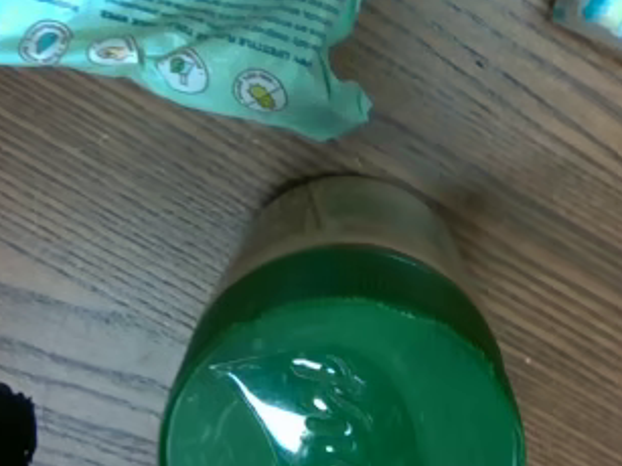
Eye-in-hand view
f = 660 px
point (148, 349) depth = 21.1 cm.
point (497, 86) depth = 17.8 cm.
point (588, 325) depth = 19.9 cm.
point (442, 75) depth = 17.8 cm.
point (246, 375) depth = 11.4 cm.
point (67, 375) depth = 21.6 cm.
